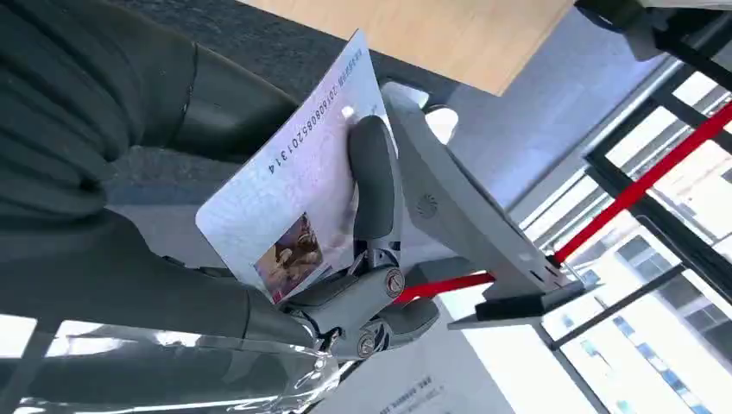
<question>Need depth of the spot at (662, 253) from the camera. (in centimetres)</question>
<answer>299.3 cm</answer>
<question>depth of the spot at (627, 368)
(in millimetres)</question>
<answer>3089 mm</answer>
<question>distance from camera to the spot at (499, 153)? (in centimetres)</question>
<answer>259.1 cm</answer>
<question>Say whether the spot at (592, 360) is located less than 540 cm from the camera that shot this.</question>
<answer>yes</answer>
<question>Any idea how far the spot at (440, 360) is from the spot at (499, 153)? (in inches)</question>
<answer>68.6 in</answer>
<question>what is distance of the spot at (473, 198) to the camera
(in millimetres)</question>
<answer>1378 mm</answer>
